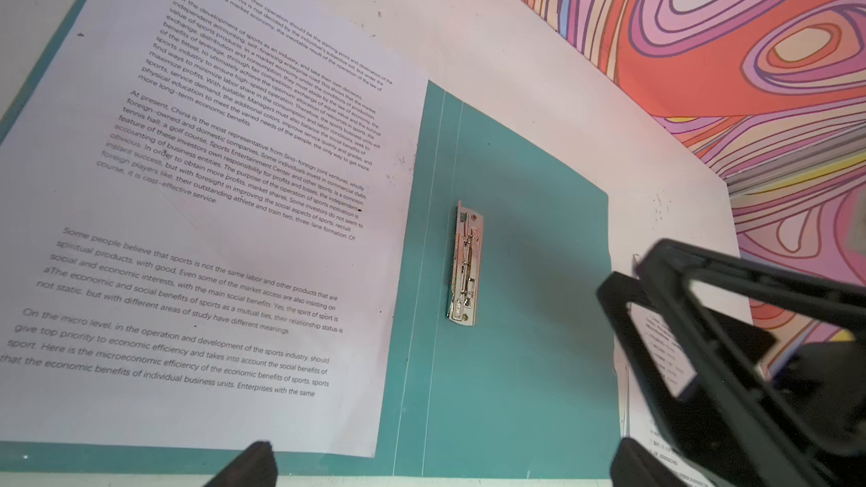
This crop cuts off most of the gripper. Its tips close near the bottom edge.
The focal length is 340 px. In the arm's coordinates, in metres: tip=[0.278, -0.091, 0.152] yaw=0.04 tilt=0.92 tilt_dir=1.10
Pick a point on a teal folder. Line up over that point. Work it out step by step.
Teal folder: pixel (501, 393)
Going straight down, the gripper lands at: (308, 421)
Error right in the image ≈ 0.154 m
Error up in the image ≈ 0.012 m
Image right, in the arm's axes = (cos(yaw), sin(yaw)) = (cos(0.04), sin(0.04)) = (0.999, 0.040)
Image up, in the arm's axes = (-sin(yaw), cos(yaw)) = (-0.040, 0.999)
Move = error right * image right + error up * image up = 0.154 * (0.999, 0.040) + 0.012 * (-0.040, 0.999) = (0.153, 0.018) m
Goal = tip + move = (0.278, -0.091) + (0.153, 0.018) = (0.431, -0.073) m
Distance to move = sqrt(0.153^2 + 0.018^2) = 0.154 m
Lined up before moving (within 0.02 m)? 0.154 >= 0.02, so no
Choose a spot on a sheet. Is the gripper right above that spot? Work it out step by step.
Sheet: pixel (175, 238)
Going straight down, the gripper lands at: (308, 421)
Error right in the image ≈ -0.081 m
Error up in the image ≈ 0.092 m
Image right, in the arm's axes = (cos(yaw), sin(yaw)) = (cos(0.04), sin(0.04)) = (0.999, 0.040)
Image up, in the arm's axes = (-sin(yaw), cos(yaw)) = (-0.040, 0.999)
Move = error right * image right + error up * image up = -0.081 * (0.999, 0.040) + 0.092 * (-0.040, 0.999) = (-0.085, 0.089) m
Goal = tip + move = (0.278, -0.091) + (-0.085, 0.089) = (0.193, -0.002) m
Distance to move = sqrt((-0.085)^2 + 0.089^2) = 0.123 m
Lined up (within 0.02 m)? 0.123 >= 0.02, so no
